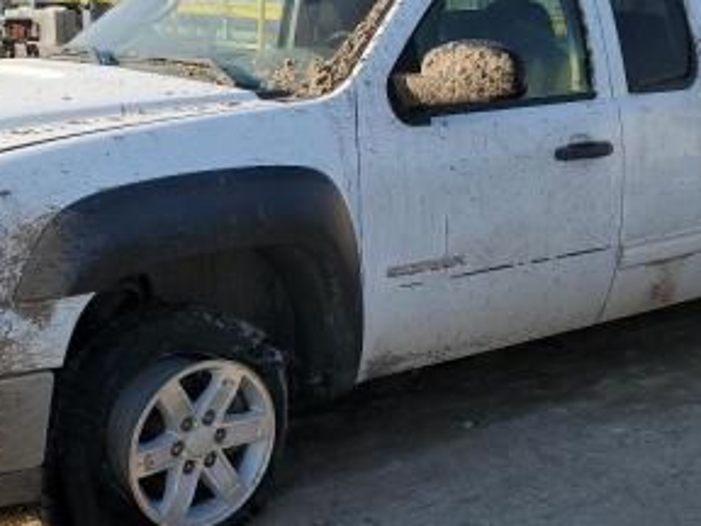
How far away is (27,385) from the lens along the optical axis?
362 cm

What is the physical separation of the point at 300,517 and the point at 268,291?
0.73 metres

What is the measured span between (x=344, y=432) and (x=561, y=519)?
42.3 inches

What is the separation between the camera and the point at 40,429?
3.68 metres

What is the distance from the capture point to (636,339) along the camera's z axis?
21.7 ft

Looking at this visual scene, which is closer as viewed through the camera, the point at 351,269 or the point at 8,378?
the point at 8,378

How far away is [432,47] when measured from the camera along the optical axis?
4.67 m

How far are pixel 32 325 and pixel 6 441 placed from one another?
320mm

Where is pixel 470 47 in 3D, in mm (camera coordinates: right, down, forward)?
(390, -698, 4483)

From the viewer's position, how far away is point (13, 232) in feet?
11.6

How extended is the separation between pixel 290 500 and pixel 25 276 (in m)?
1.39

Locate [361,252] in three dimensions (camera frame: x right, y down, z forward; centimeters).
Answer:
(3, -3, 436)

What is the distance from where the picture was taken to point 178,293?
170 inches

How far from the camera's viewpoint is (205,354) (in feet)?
13.2

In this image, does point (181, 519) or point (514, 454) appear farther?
point (514, 454)

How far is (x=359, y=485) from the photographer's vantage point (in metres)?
4.68

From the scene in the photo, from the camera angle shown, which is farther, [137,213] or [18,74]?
[18,74]

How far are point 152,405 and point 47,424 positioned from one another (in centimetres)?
32

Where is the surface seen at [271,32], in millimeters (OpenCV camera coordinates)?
(-277, -804, 4831)

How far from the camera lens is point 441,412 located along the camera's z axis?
5481mm

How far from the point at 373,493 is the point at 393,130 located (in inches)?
47.6
